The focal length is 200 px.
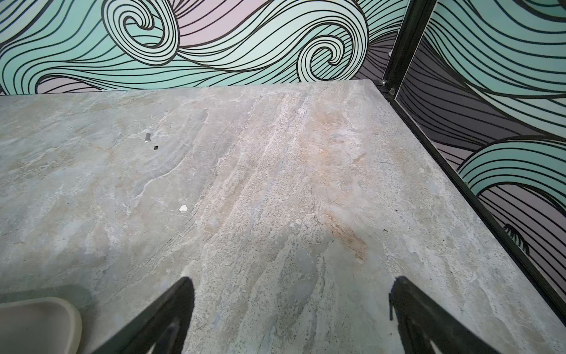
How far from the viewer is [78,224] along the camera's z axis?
0.647 feet

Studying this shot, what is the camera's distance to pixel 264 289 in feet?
0.54

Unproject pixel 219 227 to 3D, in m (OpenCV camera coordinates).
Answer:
(-0.071, 0.050, 0.199)

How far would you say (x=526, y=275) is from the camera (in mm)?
188

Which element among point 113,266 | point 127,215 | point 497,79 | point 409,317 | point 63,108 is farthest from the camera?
point 63,108

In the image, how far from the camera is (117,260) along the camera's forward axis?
0.580 feet

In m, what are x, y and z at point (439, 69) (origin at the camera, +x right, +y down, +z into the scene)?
(0.251, -0.166, 0.338)

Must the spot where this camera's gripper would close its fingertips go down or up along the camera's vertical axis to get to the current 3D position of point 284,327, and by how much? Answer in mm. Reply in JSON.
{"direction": "down", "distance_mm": 58}

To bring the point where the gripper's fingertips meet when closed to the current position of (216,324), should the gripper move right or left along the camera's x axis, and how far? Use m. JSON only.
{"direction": "left", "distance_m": 0.055}

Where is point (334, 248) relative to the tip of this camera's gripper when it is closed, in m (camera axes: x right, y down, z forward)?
(0.042, 0.015, 0.094)

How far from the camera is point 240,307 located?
0.516 ft

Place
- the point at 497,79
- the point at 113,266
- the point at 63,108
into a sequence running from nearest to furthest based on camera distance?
1. the point at 113,266
2. the point at 497,79
3. the point at 63,108

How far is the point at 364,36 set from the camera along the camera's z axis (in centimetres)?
39.0

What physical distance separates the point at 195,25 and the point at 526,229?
1.814 feet

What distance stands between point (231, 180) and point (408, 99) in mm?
394

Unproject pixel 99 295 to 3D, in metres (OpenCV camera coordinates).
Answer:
(-0.154, 0.091, 0.159)

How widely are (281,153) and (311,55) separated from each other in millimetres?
245

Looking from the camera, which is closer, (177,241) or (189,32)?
(177,241)

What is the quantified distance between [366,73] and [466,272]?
15.40 inches

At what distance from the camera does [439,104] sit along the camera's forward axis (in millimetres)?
345

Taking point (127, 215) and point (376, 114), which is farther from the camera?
point (376, 114)

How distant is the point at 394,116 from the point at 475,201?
0.16 m

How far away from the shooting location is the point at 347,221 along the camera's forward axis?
0.678ft

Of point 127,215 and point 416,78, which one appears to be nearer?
point 127,215

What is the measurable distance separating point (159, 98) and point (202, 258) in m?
0.30

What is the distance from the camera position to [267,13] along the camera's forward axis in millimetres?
347

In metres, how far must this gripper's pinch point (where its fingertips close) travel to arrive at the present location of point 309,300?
0.08
